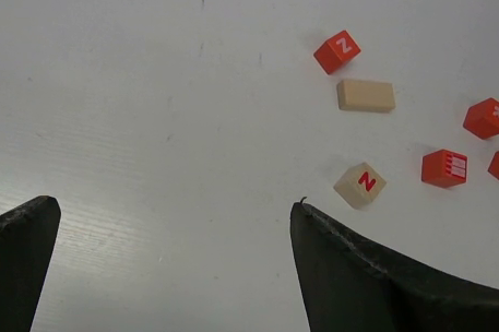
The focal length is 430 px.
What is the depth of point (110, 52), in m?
0.420
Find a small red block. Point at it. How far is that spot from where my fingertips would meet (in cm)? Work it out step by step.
Where the fingertips would meet: pixel (171, 209), depth ≈ 14.9 cm
Small red block: pixel (340, 48), depth ≈ 43.9 cm
Ahead = object depth - fingertip depth = 43.9 - 14.9 = 29.0 cm
Right of the fingertips ≈ 16.1 cm
Down from the fingertips ≈ -13.2 cm
Distance = √(ahead² + right² + down²) = √(29.0² + 16.1² + (-13.2)²) = 35.7 cm
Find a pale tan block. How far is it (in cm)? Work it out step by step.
Position in the image: (361, 96)
Edges: (337, 93), (395, 98)
Size in pixels = √((395 - 337)² + (98 - 93)²) = 58 px
True size ≈ 6.4 cm
Depth = focal length × true size / size in pixels = 430 × 6.4 / 58 = 47.4 cm
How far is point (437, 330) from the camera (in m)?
0.061
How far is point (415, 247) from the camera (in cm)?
43.0
